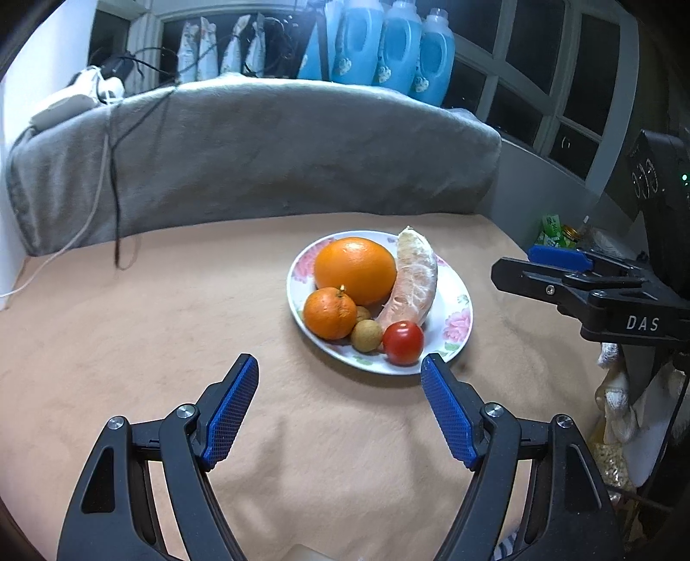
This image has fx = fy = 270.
Judging by depth only, is the surface at x=165, y=216 nearer to the viewer than the surface at x=480, y=250? Answer yes or no. Answer: yes
Find the real distance, not the image one, between the surface at x=433, y=206 and the surface at x=480, y=250. Give it in inches. Roughly is fine. Leave out the unit. Answer: 5
How far does the camera sit from the surface at x=336, y=117 in inches? Roughly is fine. Leave out the unit. Answer: 11
How much more depth does the surface at x=433, y=206 have than the surface at x=347, y=158 in inches? Roughly is fine. Leave out the unit. Answer: 4
Give the depth of the surface at x=513, y=307 relative to the camera. Give it in inches. Roughly is fine. Leave out the unit. Answer: 11
